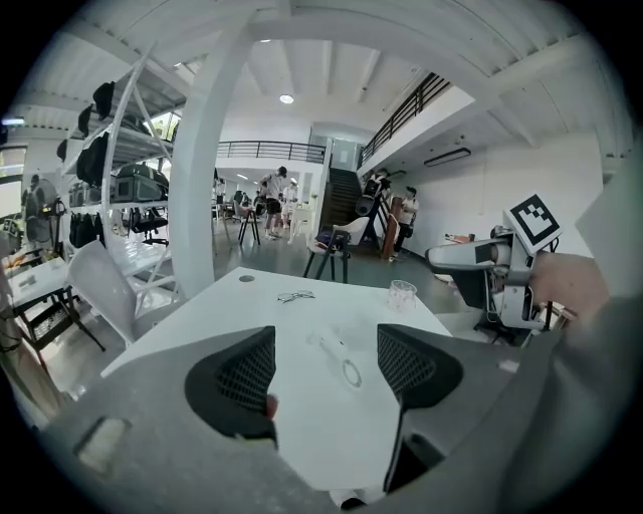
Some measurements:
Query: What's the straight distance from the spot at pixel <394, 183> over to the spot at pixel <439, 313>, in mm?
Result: approx. 4694 millimeters
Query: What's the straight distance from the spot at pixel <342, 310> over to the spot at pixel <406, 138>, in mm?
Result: approx. 3237 millimeters
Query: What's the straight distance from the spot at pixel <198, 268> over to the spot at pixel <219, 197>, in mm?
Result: approx. 1354 millimeters
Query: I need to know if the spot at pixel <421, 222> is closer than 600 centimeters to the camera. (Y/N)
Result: Y
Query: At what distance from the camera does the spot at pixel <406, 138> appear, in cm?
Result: approx. 220.4 centimeters
